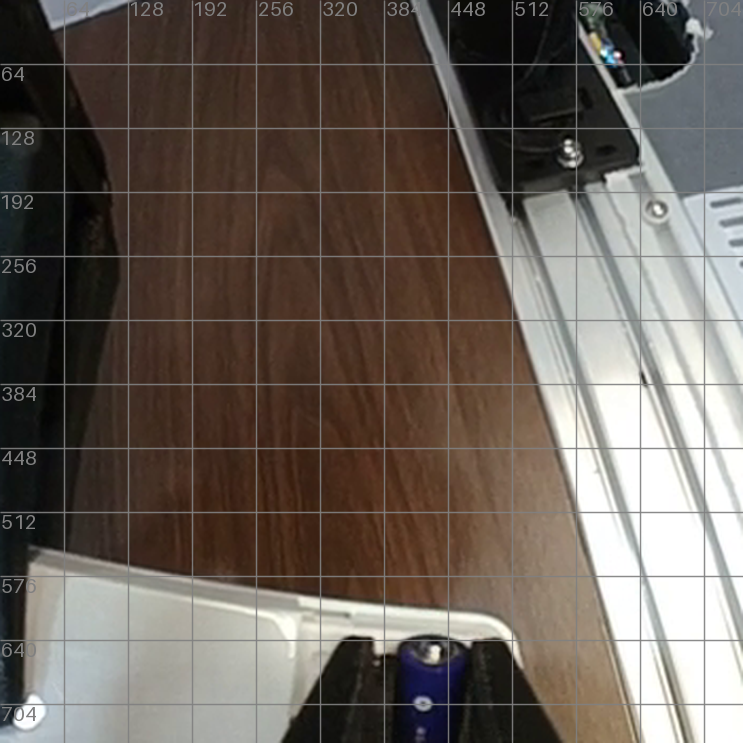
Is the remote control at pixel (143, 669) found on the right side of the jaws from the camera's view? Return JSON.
{"answer": false}
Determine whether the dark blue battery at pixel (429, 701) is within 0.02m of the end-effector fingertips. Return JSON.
{"answer": true}
